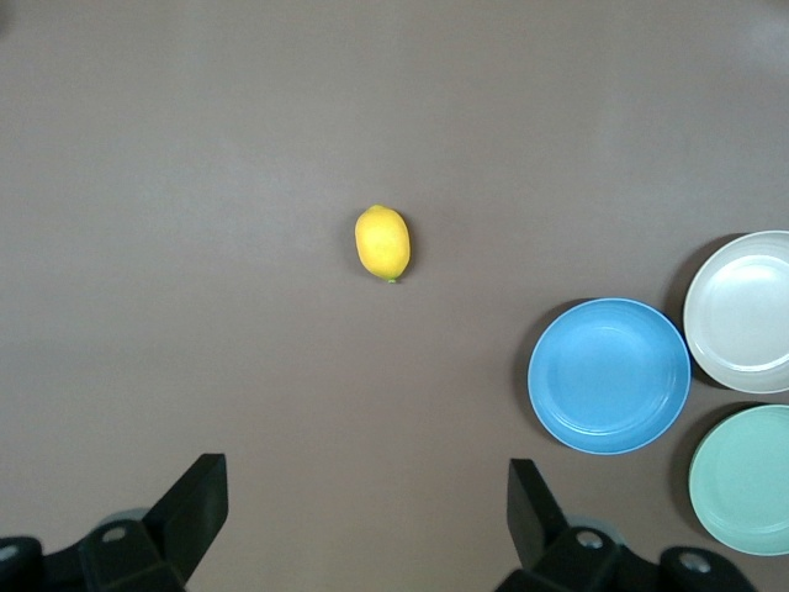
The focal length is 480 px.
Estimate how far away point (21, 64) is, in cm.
59.6
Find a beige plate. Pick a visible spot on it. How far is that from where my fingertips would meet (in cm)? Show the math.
Where the fingertips would meet: pixel (368, 482), depth ~ 16.4 cm
Beige plate: pixel (746, 311), depth ~ 57.0 cm
Forward = object depth - fingertip depth = 57.0 - 16.4 = 40.6 cm
Right of the fingertips ~ 42.9 cm
Down from the fingertips ~ -5.0 cm
Distance = sqrt(forward**2 + right**2 + down**2) = sqrt(40.6**2 + 42.9**2 + (-5.0)**2) = 59.3 cm
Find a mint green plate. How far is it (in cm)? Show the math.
Position in the image: (746, 481)
Edge pixels: (738, 412), (738, 550)
Span in pixels = 550 - 412 = 138 px
True span ~ 16.9 cm
Distance from the camera = focal length * true span / span in pixels = 480 * 16.9 / 138 = 58.8 cm
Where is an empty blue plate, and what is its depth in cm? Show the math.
Position in the image: (609, 375)
Edge pixels: (528, 376), (690, 376)
Span in pixels = 690 - 528 = 162 px
True span ~ 19.1 cm
Distance from the camera = focal length * true span / span in pixels = 480 * 19.1 / 162 = 56.6 cm
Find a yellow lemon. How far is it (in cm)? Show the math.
Position in the image: (384, 242)
Edge pixels: (382, 205), (382, 279)
Span in pixels = 279 - 205 = 74 px
True span ~ 8.7 cm
Distance from the camera = focal length * true span / span in pixels = 480 * 8.7 / 74 = 56.4 cm
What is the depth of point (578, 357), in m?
0.587
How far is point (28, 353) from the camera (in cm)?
63.7
